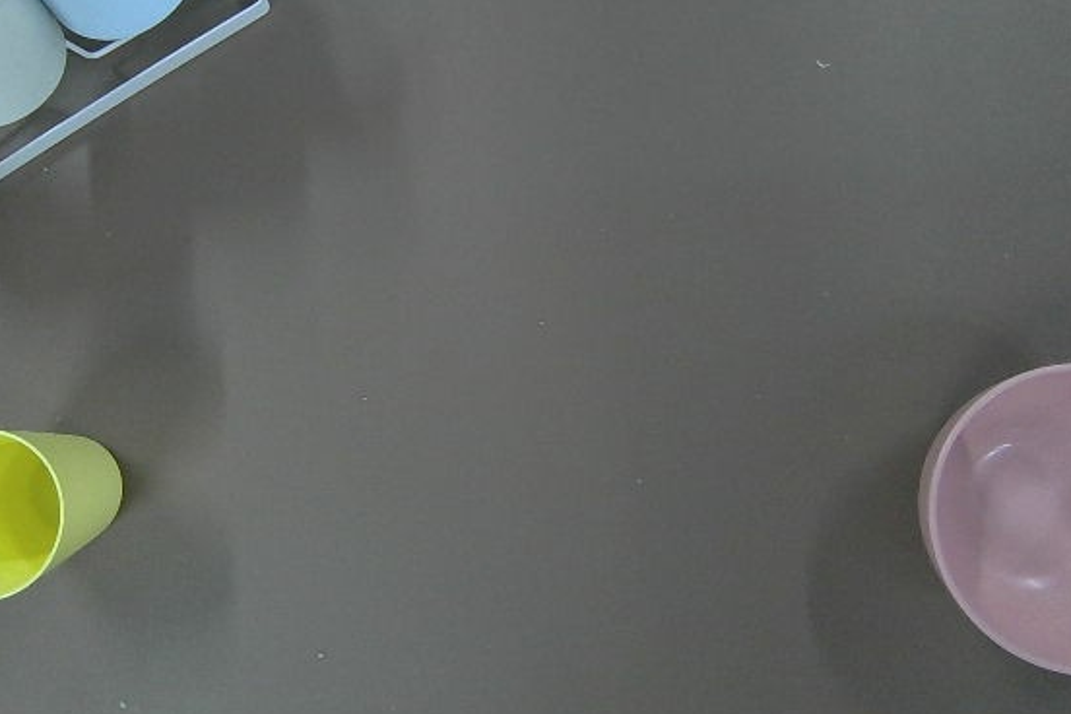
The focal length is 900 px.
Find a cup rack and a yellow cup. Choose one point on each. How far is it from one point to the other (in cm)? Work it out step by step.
Cup rack: at (103, 99), depth ≈ 48.1 cm
Yellow cup: at (6, 513), depth ≈ 44.8 cm
Gap across the image ≈ 21.5 cm
Depth gap = 48.1 - 44.8 = 3.3 cm
Straight-line distance = √(gap across the image² + depth gap²) = √(21.5² + 3.3²) = 21.8 cm
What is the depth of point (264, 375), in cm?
47.2
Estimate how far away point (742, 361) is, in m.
0.455
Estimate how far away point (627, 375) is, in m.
0.459
